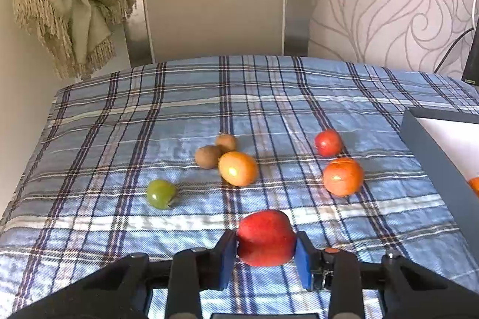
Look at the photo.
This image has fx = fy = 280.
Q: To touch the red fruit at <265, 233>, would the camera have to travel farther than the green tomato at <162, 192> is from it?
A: no
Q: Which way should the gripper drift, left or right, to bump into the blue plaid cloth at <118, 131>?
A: left
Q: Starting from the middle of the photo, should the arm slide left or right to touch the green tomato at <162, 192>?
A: left
